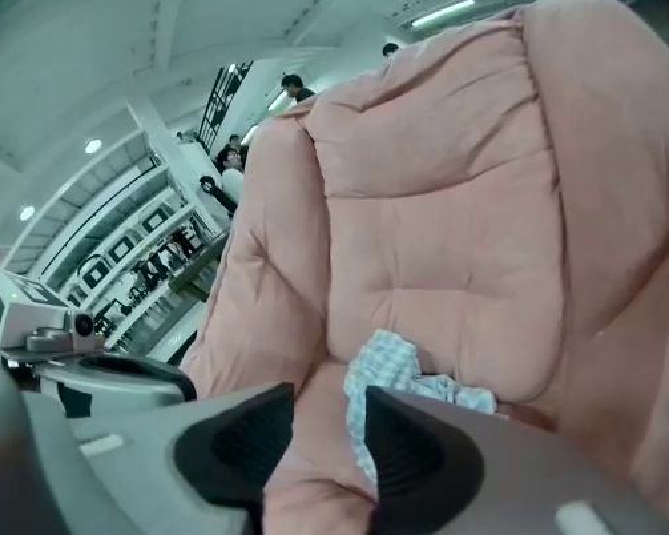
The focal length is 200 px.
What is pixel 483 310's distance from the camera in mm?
217

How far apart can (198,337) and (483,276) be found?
0.43 meters

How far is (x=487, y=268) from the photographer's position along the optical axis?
0.21 m

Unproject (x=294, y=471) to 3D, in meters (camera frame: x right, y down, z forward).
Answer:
(-0.055, 0.284, 0.196)

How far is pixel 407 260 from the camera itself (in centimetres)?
28.8

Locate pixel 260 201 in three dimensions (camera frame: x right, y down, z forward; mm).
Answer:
(-132, -120, 343)

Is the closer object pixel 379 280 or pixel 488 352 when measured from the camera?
pixel 488 352

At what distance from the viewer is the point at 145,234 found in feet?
4.70

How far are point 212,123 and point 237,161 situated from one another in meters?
4.31

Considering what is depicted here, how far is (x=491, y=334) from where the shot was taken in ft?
0.66

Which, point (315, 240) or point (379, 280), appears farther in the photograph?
point (315, 240)

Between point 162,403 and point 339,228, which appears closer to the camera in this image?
point 162,403

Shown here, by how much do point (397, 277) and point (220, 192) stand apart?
2249 millimetres

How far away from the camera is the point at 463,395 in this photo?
0.20 m

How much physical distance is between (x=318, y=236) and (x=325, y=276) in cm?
7.4

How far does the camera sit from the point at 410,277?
0.950 feet

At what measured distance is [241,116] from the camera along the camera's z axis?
4118mm
